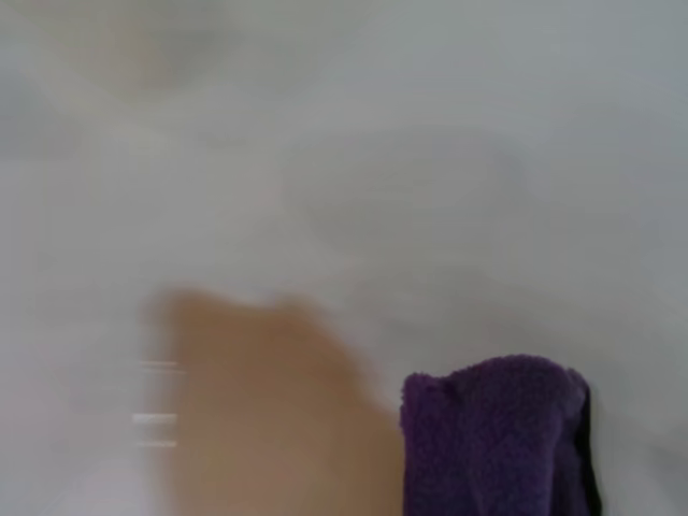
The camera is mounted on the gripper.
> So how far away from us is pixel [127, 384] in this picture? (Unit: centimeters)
26.9 centimeters
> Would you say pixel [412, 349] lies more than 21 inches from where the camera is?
No
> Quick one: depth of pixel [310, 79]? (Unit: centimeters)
32.9 centimeters
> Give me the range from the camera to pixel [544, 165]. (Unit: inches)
11.5 inches
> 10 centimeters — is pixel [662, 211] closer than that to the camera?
No
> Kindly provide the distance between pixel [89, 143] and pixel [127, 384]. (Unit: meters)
0.130 meters
